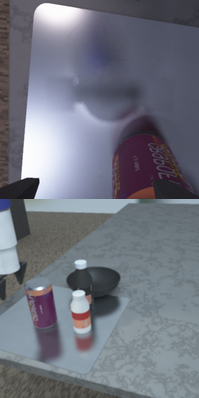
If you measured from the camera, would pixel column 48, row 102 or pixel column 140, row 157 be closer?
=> Pixel column 140, row 157.
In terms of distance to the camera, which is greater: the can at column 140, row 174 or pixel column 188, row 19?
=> Pixel column 188, row 19.
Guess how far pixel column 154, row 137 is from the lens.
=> 25.1 cm.
